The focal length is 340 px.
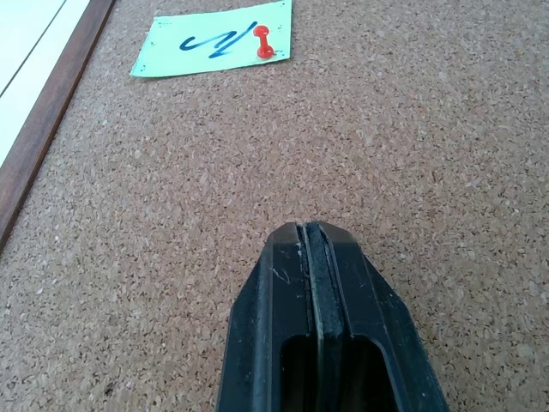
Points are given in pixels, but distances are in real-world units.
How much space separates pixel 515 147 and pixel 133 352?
13.8 centimetres

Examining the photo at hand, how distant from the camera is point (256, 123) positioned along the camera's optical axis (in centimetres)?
13.7

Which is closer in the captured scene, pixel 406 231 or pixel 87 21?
pixel 406 231

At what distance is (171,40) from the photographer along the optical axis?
7.01 inches

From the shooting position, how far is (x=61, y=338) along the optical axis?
10.4cm

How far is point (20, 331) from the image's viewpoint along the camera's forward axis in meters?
0.107

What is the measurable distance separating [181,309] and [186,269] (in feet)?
0.042

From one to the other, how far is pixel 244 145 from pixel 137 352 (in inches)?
3.15

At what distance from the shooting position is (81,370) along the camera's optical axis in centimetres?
9.8

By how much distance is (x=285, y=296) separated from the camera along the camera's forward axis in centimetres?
6.6

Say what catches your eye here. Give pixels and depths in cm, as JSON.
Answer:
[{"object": "green note", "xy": [214, 39], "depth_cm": 17.2}]

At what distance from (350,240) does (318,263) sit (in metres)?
0.012

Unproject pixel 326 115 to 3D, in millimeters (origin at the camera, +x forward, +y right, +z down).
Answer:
(133, 20, -36)

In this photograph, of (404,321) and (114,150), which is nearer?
(404,321)

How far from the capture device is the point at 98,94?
0.542 feet

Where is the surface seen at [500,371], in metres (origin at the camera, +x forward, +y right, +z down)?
(0.082, 0.055, 0.040)

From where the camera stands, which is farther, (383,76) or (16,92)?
(16,92)

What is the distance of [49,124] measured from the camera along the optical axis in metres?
0.157
